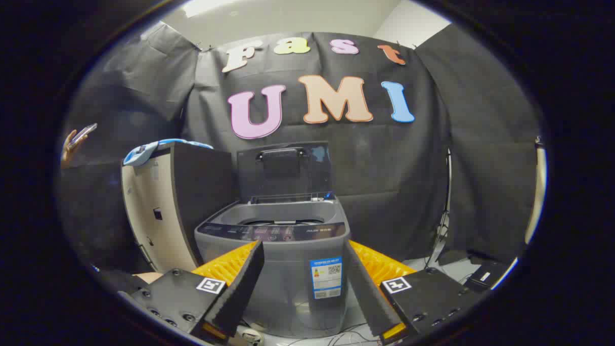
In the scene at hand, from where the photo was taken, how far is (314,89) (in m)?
0.707

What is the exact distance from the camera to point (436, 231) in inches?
29.65

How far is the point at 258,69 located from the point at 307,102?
1.299 feet

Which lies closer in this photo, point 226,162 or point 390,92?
point 226,162

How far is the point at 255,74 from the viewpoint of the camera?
733 mm

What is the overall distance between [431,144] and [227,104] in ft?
3.700

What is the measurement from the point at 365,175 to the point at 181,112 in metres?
1.080

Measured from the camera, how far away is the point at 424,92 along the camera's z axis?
2.261 ft

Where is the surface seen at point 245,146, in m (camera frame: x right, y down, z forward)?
(-0.299, -0.150, 0.756)

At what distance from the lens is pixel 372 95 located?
70.9 centimetres

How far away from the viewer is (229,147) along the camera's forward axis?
762 mm

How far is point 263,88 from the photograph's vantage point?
732 mm

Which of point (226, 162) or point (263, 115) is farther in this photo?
point (263, 115)

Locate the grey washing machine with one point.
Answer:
(275, 274)

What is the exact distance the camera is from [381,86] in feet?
2.313

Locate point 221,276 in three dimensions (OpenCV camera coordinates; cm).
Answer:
(-5.7, 7.6, 7.6)

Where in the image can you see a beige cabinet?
(152, 213)

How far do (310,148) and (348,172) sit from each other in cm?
24.3

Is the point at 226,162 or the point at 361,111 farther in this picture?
the point at 361,111
